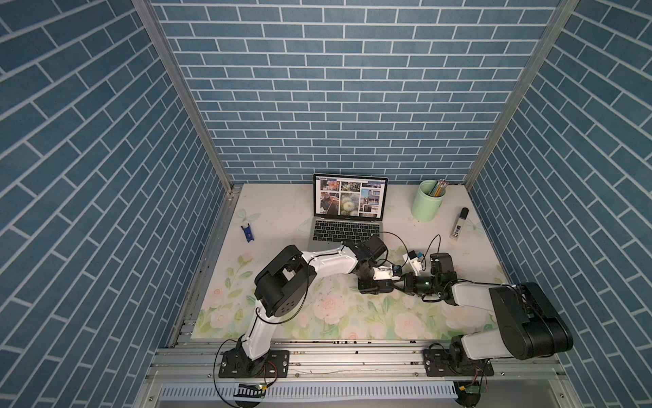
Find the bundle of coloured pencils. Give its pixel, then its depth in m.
(438, 189), 1.006 m
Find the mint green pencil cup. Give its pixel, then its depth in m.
(425, 208), 1.059 m
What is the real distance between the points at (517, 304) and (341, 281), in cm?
55.9
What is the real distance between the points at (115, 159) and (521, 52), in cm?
123.5
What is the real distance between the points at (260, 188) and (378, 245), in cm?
72.5
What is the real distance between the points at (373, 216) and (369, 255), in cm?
35.4
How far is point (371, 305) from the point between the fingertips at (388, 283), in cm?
9.7
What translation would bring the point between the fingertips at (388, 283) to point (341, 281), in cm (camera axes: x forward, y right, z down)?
3.3, -16.7, 0.2
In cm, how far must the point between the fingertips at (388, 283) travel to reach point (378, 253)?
18.1
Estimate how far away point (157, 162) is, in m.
0.778
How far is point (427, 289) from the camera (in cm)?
79.0
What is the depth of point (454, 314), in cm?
86.0
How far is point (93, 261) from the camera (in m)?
0.568
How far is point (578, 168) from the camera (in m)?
0.687
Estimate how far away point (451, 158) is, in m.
1.144
